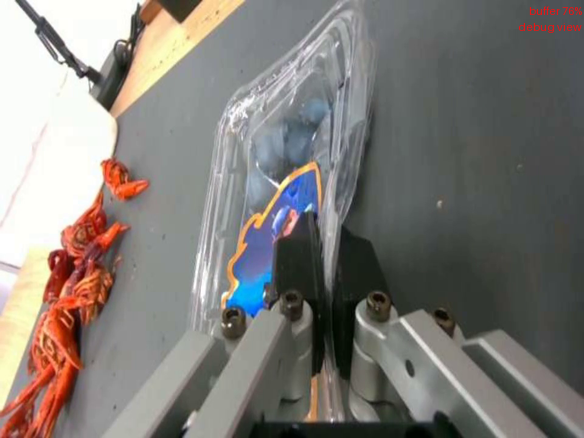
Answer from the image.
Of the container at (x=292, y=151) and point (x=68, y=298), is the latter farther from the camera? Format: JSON {"value": true}
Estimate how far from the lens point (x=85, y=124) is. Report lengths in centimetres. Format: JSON {"value_cm": 42.0}
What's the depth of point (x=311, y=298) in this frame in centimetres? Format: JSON {"value_cm": 9.4}
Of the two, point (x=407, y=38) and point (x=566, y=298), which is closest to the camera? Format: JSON {"value": "point (x=566, y=298)"}
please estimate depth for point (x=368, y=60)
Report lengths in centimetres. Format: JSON {"value_cm": 15.8}
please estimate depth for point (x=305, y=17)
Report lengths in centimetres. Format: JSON {"value_cm": 23.5}
